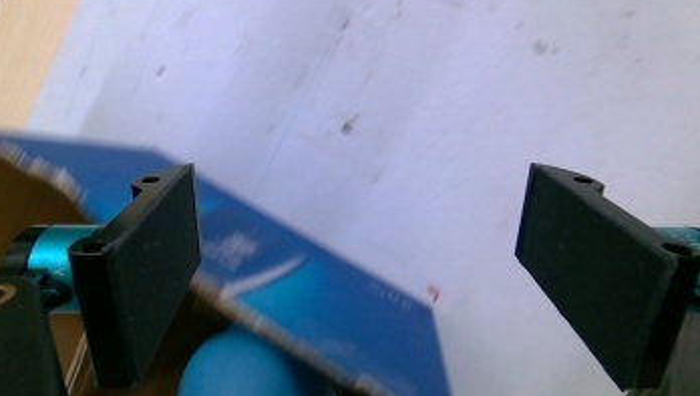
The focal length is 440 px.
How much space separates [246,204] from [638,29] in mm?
300

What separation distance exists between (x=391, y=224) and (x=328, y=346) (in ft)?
0.52

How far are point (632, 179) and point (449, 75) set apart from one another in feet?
0.47

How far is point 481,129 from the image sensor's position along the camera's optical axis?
315mm

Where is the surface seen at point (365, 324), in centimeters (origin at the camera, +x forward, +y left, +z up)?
(22.1, -0.7, -6.3)

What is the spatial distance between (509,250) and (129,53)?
1.083ft

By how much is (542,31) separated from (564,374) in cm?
24.2

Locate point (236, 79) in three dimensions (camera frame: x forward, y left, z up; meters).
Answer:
(0.330, 0.088, 0.092)

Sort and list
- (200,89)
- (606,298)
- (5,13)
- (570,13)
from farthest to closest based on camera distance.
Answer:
(5,13) → (200,89) → (570,13) → (606,298)

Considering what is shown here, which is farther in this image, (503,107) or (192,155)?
(192,155)

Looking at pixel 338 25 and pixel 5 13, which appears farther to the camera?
pixel 5 13

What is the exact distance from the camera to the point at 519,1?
0.31m

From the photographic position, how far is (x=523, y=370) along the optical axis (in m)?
0.32

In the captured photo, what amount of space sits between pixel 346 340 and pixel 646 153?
25.0 cm

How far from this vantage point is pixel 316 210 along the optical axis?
330 mm

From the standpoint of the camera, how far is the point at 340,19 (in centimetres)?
31.8

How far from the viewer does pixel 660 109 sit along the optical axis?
0.30 meters

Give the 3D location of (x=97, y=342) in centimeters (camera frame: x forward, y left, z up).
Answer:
(7.1, 4.2, -2.4)

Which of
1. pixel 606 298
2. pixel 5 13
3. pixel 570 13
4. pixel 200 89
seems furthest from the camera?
pixel 5 13

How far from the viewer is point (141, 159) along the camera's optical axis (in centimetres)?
28.3

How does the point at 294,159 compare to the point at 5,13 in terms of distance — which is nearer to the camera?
the point at 294,159

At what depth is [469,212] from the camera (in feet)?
1.05

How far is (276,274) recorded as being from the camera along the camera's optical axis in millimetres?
222
